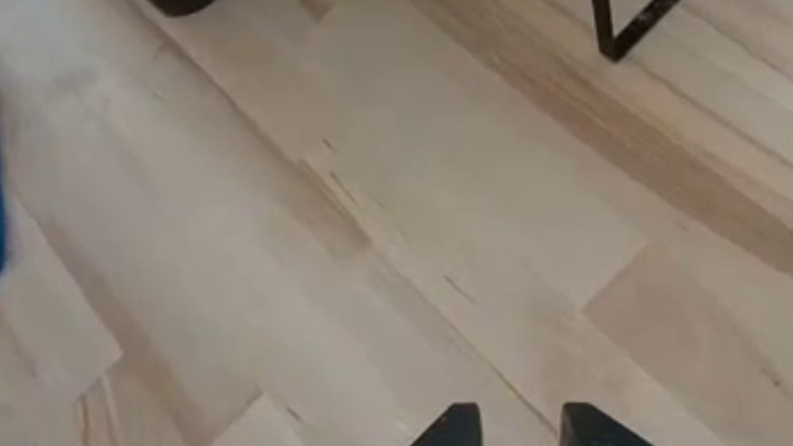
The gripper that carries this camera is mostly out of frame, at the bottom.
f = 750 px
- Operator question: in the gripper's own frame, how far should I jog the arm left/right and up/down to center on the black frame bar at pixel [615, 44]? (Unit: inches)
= right: 2.7 / up: 1.8
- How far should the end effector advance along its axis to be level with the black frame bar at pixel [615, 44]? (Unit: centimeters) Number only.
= 31.8
